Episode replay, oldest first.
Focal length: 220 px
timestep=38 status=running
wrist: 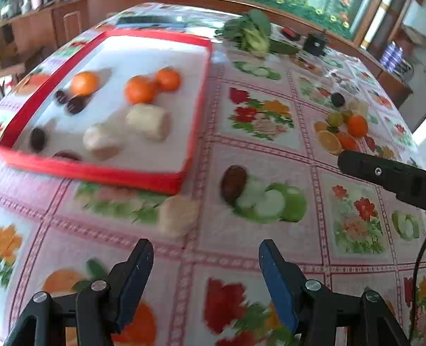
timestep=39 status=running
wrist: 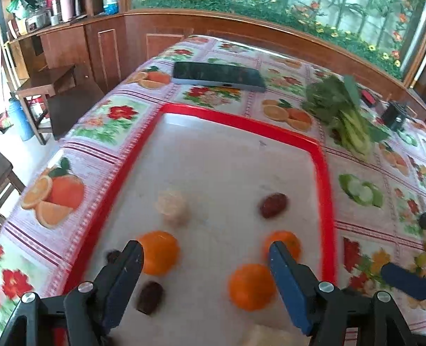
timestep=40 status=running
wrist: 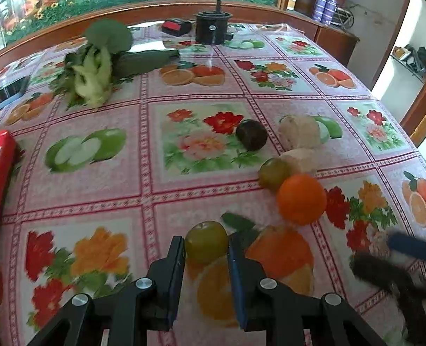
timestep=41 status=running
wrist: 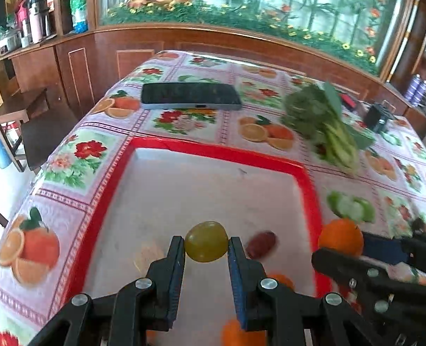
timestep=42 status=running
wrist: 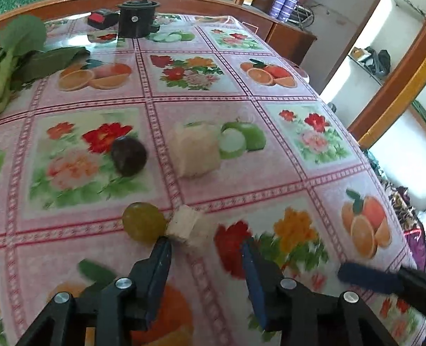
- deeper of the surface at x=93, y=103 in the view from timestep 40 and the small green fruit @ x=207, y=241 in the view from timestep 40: the surface at x=93, y=103 in the view from timestep 40
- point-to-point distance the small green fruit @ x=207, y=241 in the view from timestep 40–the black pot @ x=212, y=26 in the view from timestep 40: 364 mm
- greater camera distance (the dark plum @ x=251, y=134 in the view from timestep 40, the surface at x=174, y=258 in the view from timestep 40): the dark plum @ x=251, y=134 in the view from timestep 40
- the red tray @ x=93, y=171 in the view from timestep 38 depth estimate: 145 mm
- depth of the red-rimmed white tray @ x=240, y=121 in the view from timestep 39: 253 mm
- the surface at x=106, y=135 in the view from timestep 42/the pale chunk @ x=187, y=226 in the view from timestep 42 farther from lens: the surface at x=106, y=135 in the view from timestep 42
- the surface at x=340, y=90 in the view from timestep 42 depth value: 1058 mm
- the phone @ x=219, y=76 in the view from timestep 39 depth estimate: 353 mm
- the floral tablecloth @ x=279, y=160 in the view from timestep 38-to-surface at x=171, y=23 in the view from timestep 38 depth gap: 186 mm
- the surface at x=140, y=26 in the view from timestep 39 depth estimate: 996 mm
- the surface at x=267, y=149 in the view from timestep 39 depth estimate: 262 mm
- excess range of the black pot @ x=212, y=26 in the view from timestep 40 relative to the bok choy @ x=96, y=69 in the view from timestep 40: 114 mm
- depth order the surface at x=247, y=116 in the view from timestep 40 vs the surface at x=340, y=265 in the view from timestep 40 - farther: the surface at x=247, y=116 in the view from timestep 40
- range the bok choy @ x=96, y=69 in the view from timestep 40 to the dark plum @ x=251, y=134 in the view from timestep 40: 194 mm
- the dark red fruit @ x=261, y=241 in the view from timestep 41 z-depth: 177 mm
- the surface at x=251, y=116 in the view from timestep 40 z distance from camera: 222 mm
